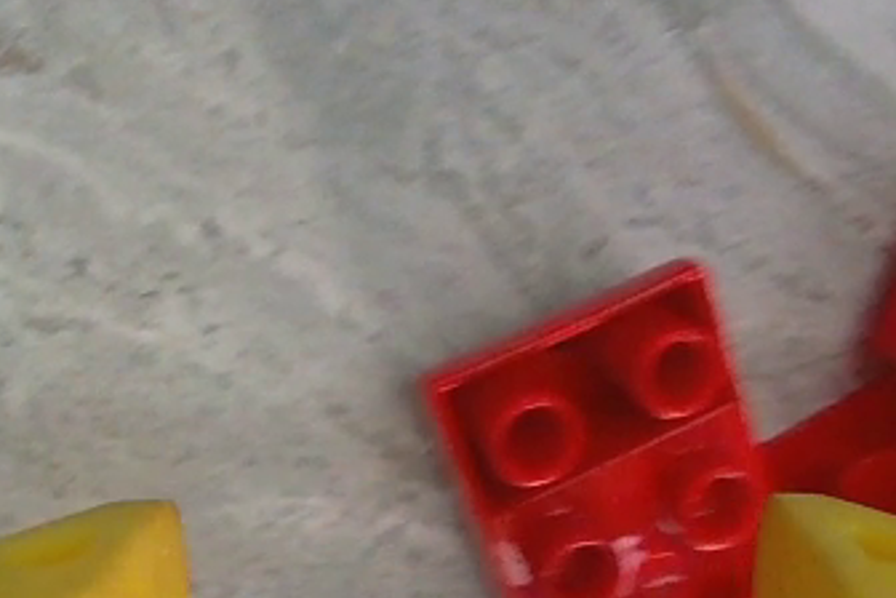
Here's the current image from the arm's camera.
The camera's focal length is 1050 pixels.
Operator: Is the flat red brick at pixel (614, 508) positioned less than 38 millimeters from the arm's fingertips?
Robot: Yes
